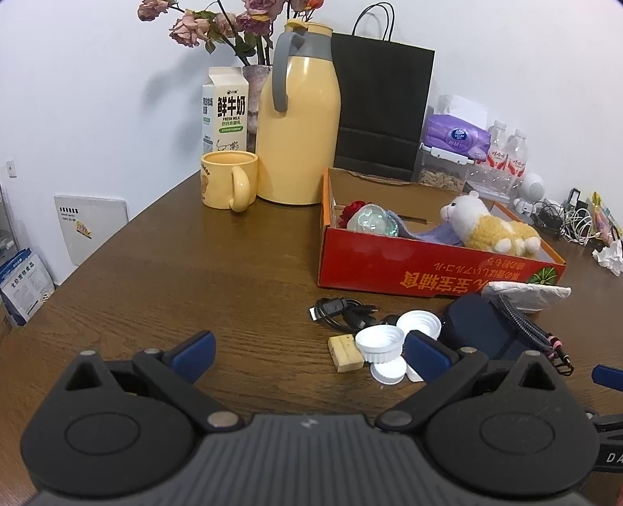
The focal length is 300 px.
The camera depth at the spot at pixel (126, 99) is 0.652 m.
Looking through the camera, the spot at pixel (218, 410) is about 0.061 m away.
Looking through the camera, the spot at pixel (268, 346) is about 0.241 m away.
